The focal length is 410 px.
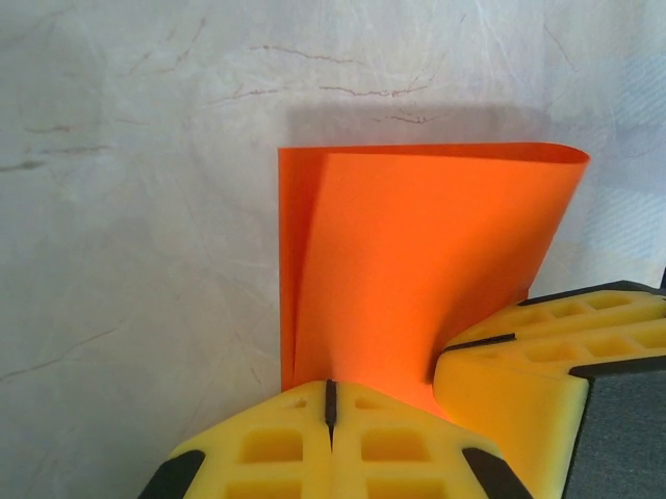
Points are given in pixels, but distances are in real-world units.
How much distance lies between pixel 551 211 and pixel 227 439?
0.362ft

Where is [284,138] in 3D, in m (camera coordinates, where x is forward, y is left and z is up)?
(0.070, 0.007, 0.019)

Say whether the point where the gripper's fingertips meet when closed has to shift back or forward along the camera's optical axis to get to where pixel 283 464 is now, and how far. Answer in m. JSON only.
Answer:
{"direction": "back", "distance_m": 0.033}

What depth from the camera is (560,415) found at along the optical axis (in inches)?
3.40

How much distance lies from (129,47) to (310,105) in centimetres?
3.0

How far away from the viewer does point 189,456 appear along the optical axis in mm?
61

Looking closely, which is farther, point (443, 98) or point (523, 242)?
point (523, 242)

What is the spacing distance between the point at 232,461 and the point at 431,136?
3.01 inches

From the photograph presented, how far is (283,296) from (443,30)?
6.6cm

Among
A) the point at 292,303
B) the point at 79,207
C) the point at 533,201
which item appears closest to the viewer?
the point at 79,207

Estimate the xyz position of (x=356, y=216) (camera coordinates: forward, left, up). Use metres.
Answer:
(0.084, -0.006, 0.007)

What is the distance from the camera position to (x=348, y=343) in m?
0.093

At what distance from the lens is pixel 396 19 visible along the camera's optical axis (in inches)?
3.09

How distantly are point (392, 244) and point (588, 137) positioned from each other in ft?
0.342

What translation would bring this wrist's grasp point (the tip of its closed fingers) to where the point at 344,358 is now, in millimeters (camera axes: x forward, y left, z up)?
(1, -3, 11)

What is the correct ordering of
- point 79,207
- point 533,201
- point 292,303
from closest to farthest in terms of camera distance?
point 79,207 → point 292,303 → point 533,201

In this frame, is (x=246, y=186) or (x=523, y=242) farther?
(x=523, y=242)

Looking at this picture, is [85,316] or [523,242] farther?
[523,242]

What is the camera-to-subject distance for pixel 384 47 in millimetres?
78

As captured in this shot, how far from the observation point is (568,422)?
8.6cm

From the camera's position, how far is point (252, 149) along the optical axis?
0.067 m

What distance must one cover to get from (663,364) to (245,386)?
0.276 ft

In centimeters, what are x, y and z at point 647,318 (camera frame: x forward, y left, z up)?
(10.5, -8.4, -1.8)

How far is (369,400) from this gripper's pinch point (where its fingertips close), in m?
0.016

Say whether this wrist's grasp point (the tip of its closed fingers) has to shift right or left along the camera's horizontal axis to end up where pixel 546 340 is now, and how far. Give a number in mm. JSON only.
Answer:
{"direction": "right", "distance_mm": 56}

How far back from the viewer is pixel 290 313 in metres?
0.081

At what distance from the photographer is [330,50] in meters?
0.071
